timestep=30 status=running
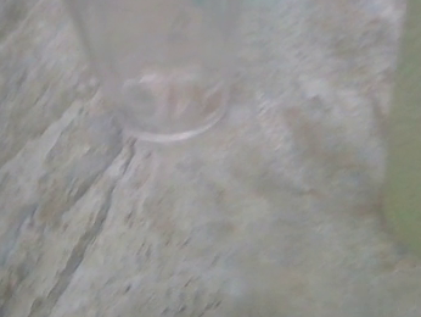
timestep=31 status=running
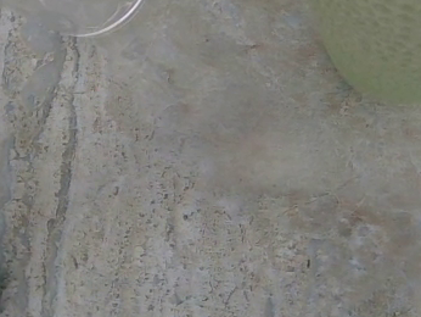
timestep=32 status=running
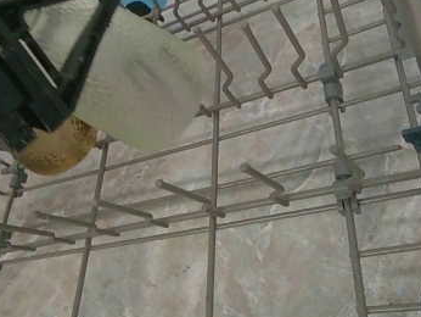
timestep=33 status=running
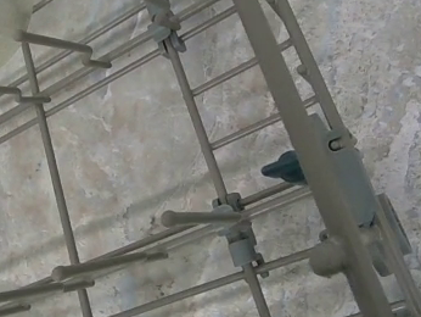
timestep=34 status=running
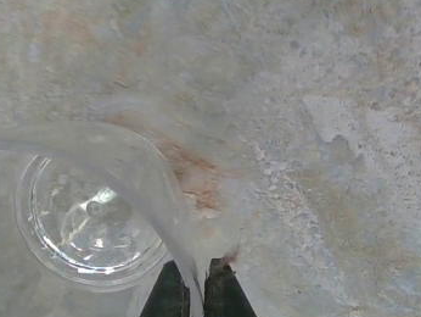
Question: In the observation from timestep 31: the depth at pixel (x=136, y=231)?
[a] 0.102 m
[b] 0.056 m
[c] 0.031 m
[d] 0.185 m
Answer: d

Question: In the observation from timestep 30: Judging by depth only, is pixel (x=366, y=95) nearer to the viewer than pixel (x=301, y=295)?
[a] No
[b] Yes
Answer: a

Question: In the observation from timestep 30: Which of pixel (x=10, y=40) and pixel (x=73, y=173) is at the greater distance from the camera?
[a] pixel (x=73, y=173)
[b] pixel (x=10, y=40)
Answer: b

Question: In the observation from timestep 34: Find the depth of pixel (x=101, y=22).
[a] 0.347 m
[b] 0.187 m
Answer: b

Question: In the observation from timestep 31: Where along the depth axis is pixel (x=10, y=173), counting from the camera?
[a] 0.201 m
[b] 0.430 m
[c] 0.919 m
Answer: a

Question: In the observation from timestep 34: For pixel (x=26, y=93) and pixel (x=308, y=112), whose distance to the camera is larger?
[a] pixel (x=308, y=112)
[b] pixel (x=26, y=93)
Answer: b

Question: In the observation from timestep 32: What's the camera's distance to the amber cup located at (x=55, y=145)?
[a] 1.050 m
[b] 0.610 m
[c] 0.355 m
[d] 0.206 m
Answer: c

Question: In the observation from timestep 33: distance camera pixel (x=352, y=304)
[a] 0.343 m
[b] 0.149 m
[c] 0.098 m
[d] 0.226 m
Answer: d

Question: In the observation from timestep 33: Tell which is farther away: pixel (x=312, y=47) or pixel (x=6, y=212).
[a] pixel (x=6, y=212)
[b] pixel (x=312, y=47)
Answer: a

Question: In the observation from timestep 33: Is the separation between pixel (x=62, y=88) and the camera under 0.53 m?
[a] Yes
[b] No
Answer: a

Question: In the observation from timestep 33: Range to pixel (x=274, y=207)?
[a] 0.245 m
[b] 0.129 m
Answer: a

